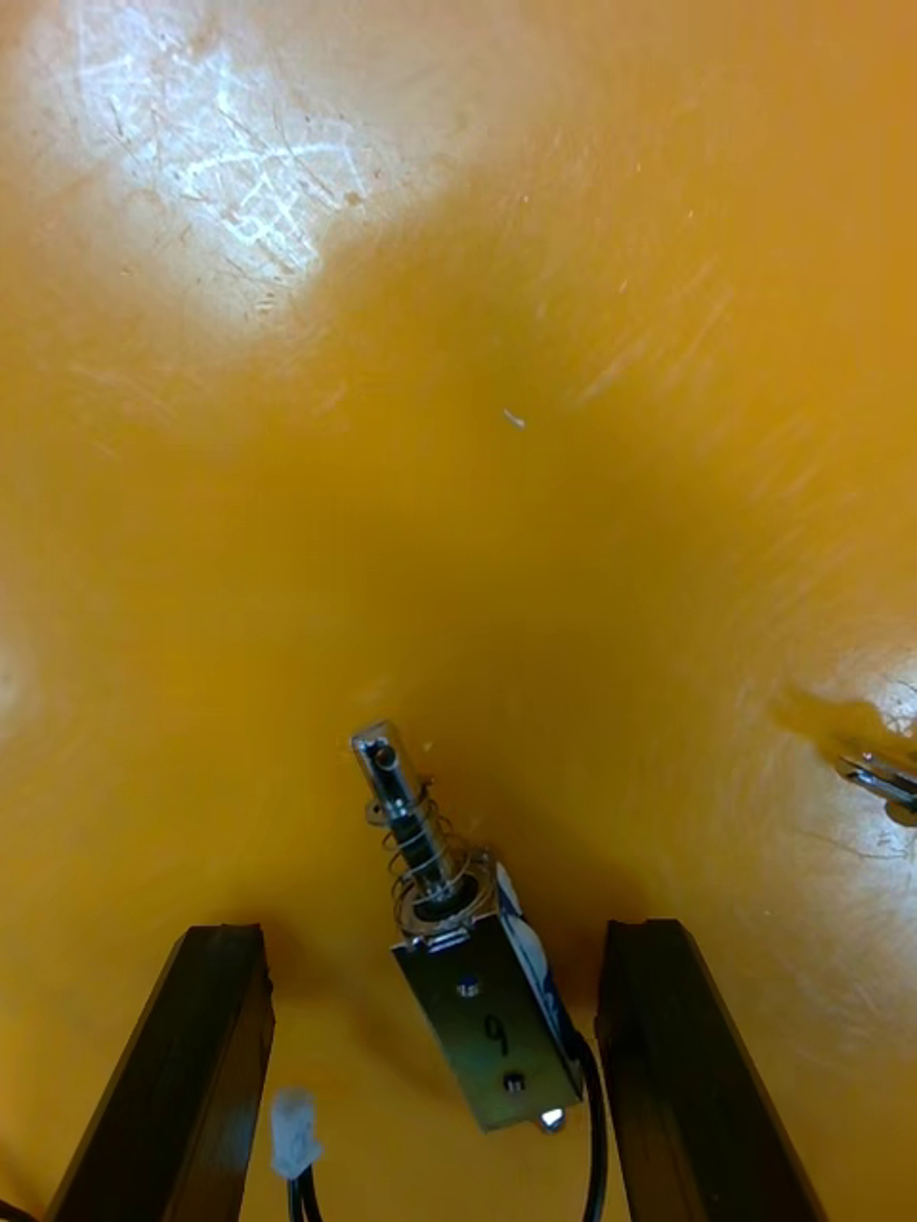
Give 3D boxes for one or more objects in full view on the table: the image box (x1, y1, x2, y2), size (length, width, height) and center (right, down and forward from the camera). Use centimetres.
shiny metal object: [352, 722, 583, 1132], [5.4, 1.5, 1.6], [0.1, 3.8, 9.5] cm

